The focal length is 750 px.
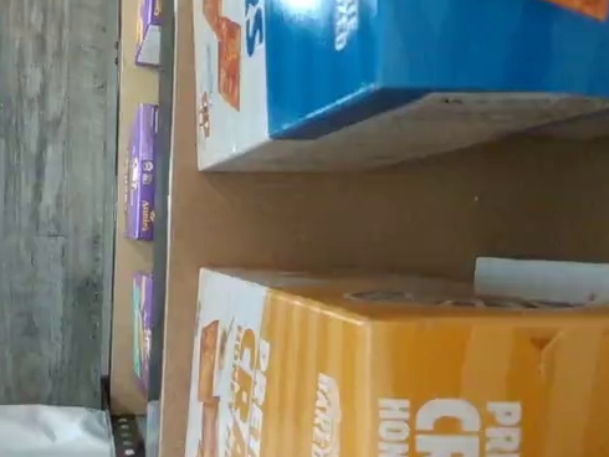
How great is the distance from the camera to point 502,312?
131 mm

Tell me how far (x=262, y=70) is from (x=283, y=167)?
0.323 ft

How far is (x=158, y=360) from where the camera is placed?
1.176ft

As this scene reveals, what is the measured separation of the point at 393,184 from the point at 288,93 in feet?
0.590

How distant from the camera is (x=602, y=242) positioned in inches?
15.12

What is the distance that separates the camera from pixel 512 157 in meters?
0.369

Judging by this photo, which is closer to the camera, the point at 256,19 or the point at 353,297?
the point at 353,297

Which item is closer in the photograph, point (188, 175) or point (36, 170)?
point (188, 175)

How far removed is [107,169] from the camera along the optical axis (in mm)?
1017

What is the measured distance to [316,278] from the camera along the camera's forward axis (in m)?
0.240

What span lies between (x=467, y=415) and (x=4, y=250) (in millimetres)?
955

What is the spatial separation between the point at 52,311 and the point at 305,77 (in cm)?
90.7

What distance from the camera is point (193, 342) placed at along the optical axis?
32.2 centimetres

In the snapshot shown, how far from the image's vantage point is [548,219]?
37.5 cm

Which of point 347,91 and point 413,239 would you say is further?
point 413,239

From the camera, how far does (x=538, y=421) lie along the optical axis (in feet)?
0.400

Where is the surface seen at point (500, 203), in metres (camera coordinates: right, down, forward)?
(0.096, -0.012, 0.367)

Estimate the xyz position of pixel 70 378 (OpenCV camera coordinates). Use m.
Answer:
(-0.311, 0.198, 1.002)

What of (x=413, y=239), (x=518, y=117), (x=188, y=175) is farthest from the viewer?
(x=413, y=239)

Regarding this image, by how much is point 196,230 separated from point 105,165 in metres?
0.732

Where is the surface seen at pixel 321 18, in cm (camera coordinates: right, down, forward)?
(0.3, -4.3, 15.3)

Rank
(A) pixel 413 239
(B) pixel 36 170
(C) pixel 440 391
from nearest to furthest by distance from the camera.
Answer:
1. (C) pixel 440 391
2. (A) pixel 413 239
3. (B) pixel 36 170

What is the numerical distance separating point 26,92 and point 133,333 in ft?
1.142
